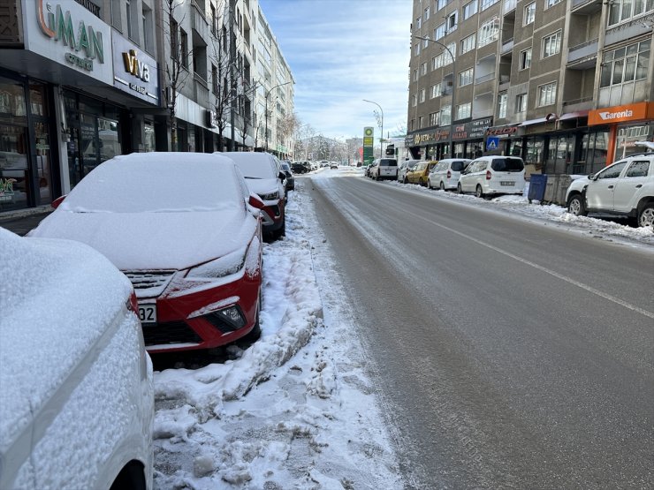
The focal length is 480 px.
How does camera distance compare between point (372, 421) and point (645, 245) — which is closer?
point (372, 421)

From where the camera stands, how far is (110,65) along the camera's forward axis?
1419cm

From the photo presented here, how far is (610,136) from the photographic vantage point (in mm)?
26156

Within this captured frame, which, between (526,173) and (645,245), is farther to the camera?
(526,173)

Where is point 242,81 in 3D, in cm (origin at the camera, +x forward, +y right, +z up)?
(3653, -643, 1245)

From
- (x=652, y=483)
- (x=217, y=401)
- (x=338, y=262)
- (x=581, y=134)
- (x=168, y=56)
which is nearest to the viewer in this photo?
(x=652, y=483)

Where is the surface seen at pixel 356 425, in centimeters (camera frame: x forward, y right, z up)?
(303, 19, -114)

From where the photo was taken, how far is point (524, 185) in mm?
21297

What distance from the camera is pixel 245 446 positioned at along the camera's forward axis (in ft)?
9.09

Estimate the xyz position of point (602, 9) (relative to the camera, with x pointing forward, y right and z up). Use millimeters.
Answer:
(26625, 15277, 13095)

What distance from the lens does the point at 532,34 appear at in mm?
34531

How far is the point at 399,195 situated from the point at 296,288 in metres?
18.1

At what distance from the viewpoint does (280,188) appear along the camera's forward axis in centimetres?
1020

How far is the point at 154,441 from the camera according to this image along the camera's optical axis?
9.41 feet

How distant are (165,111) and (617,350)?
1953 centimetres

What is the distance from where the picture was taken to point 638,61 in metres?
23.8

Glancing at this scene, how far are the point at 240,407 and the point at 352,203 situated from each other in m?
15.6

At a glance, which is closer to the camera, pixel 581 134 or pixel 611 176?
pixel 611 176

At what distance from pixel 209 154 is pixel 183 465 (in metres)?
4.26

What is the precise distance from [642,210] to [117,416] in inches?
522

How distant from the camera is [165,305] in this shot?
3.56m

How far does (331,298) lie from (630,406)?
3.25 m

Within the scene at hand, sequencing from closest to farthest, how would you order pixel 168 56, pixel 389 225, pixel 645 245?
pixel 645 245 → pixel 389 225 → pixel 168 56
